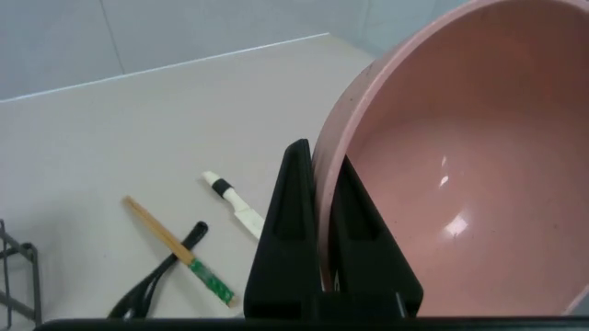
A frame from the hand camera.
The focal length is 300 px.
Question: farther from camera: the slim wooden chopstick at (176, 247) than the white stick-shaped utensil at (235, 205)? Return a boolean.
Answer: false

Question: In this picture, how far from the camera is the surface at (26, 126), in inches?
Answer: 21.4 inches

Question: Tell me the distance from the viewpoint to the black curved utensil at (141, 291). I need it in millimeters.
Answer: 327 millimeters

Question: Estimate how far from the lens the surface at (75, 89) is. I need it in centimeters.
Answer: 64.1 centimeters

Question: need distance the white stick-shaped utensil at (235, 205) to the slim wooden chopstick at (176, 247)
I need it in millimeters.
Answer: 101 millimeters

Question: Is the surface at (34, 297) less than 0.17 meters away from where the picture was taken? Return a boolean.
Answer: false

